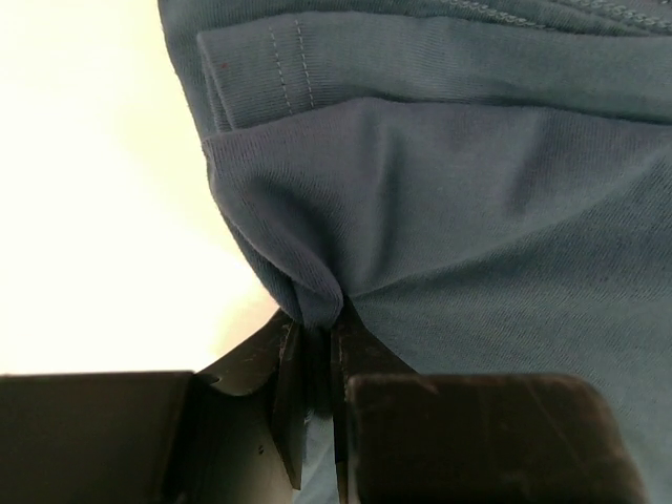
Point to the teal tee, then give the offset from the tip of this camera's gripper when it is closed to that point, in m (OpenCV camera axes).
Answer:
(473, 209), offset (0.045, -0.030, -0.030)

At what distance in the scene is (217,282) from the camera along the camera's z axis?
0.171 meters

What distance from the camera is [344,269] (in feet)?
0.415

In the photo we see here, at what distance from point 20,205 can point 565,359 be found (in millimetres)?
221

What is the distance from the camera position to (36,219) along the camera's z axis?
175 millimetres

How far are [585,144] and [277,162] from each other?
0.084 m

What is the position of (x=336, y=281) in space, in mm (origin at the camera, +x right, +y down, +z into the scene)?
(-1, 7, 118)

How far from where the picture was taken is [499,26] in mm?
104

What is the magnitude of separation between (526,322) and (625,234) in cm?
3.8

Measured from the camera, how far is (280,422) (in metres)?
0.080

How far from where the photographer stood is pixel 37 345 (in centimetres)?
22.1

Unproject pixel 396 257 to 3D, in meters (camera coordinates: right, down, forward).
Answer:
(0.018, 0.000, 0.126)

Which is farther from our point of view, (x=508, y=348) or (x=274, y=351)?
(x=508, y=348)

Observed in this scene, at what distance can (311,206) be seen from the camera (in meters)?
0.116

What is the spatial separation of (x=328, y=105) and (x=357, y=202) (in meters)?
0.028

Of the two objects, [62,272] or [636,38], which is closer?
[636,38]

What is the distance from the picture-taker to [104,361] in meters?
0.215

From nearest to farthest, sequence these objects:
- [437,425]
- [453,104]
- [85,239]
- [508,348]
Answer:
[437,425] < [453,104] < [508,348] < [85,239]
